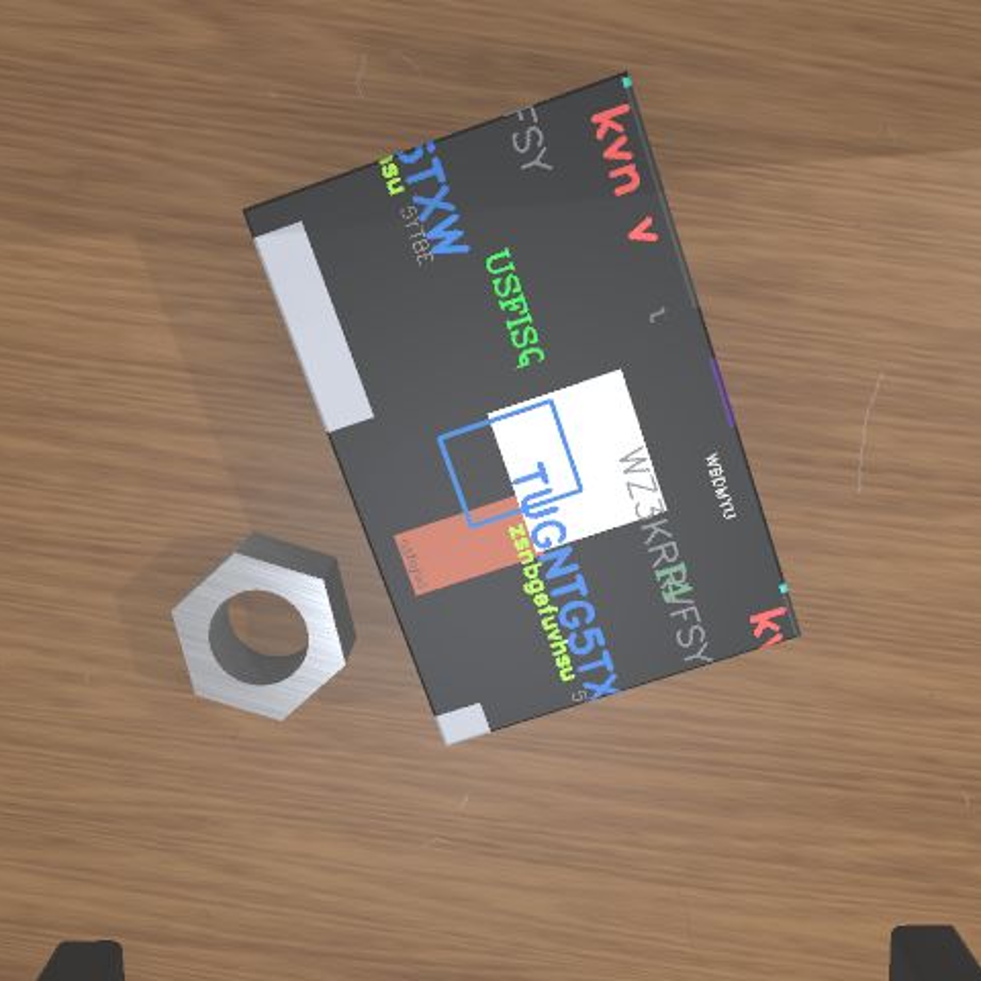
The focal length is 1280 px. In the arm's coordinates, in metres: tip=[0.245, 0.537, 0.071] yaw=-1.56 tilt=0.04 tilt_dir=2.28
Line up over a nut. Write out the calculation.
Nut: at (244, 665)
Where the gripper would land: (522, 571)
Offset right in the picture ≈ -0.071 m
Offset up in the picture ≈ -0.032 m
Picture right, in the arm's axes = (cos(yaw), sin(yaw)) = (cos(-1.56), sin(-1.56)) = (0.011, -1.000)
Picture up, in the arm's axes = (-sin(yaw), cos(yaw)) = (1.000, 0.011)
Move = offset right · picture right + offset up · picture up = -0.071 · (0.011, -1.000) + (-0.032) · (1.000, 0.011) = (-0.033, 0.071) m
New position = tip + move = (0.245, 0.537) + (-0.033, 0.071) = (0.212, 0.608) m
Length of the move = √((-0.033)² + 0.071²) = 0.078 m
Already lined up (within 0.02 m)? 0.078 ≥ 0.02, so no
